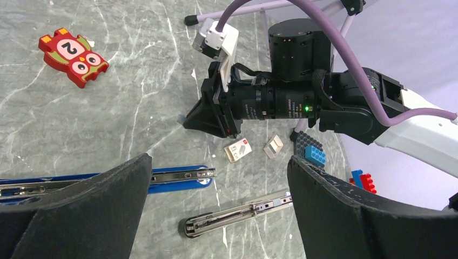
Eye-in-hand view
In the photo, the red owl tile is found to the left of the gripper.
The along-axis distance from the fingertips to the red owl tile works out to 6.9 in.
